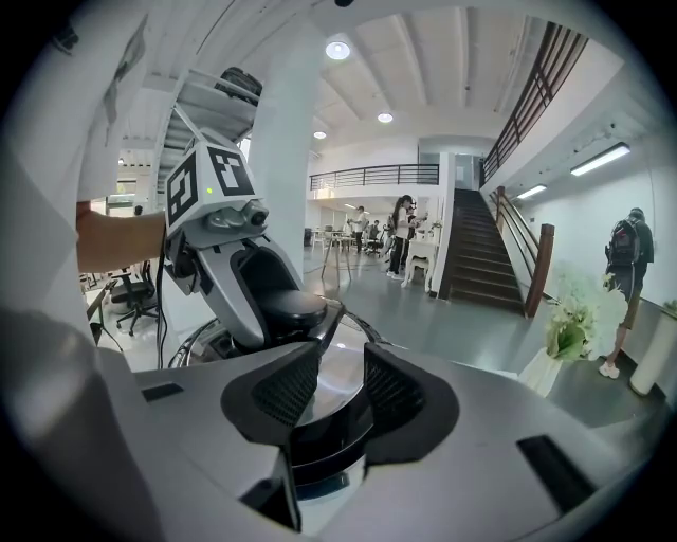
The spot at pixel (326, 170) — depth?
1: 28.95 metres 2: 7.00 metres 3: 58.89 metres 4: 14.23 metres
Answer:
2
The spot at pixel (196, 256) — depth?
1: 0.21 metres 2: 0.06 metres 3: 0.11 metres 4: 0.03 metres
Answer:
3
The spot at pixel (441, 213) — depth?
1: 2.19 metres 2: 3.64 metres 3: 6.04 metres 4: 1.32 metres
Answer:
1
